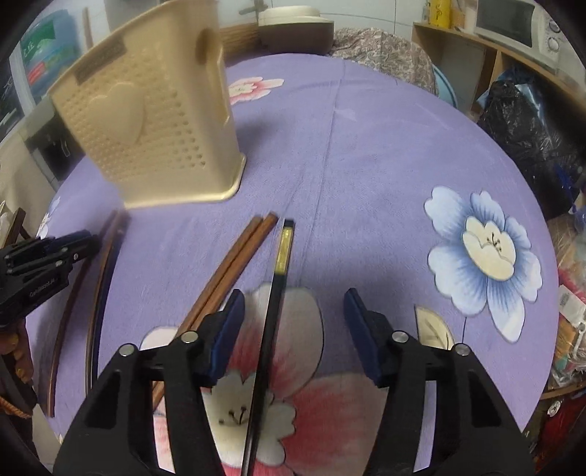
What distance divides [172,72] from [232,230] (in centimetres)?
11.5

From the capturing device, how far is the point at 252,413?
0.090 meters

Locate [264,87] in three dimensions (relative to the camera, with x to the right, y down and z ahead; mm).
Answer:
(-51, -258, 327)

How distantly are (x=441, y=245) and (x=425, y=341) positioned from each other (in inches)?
2.80

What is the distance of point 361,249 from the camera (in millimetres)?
143

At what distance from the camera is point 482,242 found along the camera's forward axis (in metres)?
0.136

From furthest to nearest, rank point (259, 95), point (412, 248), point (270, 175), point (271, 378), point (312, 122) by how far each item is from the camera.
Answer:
1. point (259, 95)
2. point (312, 122)
3. point (270, 175)
4. point (412, 248)
5. point (271, 378)

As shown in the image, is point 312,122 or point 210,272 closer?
point 210,272

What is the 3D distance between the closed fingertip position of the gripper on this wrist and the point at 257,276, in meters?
0.028

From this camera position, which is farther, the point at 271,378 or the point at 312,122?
the point at 312,122

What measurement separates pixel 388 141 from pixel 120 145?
25.0 centimetres

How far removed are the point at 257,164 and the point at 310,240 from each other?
3.77 inches

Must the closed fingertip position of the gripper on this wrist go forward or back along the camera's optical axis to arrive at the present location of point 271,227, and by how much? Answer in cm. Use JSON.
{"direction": "forward", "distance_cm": 2.5}

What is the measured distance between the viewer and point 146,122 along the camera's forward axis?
111mm

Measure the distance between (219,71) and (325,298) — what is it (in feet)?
0.558

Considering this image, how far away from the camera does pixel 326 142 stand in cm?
21.3

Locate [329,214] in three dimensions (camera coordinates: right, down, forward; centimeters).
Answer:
(2.6, -1.5, 16.0)

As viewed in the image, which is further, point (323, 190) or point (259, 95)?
point (259, 95)

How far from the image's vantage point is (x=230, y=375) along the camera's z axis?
0.339 feet

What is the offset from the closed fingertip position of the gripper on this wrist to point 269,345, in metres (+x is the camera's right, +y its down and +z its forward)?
(-0.015, 0.023, -0.017)

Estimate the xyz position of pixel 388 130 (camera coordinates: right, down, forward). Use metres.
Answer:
(0.109, -0.123, 0.224)

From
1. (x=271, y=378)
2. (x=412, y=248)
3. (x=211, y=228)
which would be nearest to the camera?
(x=271, y=378)

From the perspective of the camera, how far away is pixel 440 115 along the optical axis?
0.833 ft

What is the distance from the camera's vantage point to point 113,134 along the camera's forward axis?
112mm

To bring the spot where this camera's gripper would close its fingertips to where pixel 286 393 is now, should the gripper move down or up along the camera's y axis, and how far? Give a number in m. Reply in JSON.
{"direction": "down", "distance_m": 0.046}

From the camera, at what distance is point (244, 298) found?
4.78 inches

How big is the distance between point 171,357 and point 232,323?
1.43 inches
